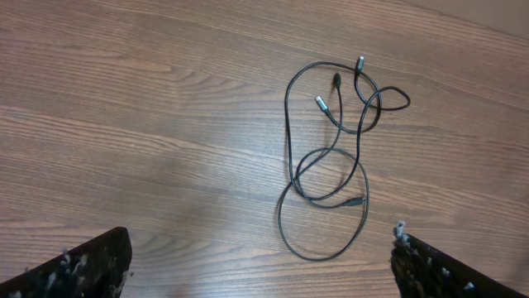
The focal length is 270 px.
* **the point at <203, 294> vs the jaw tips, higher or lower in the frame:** Lower.
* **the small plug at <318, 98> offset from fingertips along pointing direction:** 43 centimetres.
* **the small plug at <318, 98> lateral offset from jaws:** Right by 10 centimetres.
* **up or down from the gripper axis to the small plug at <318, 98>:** Down.
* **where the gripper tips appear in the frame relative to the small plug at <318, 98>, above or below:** Below.
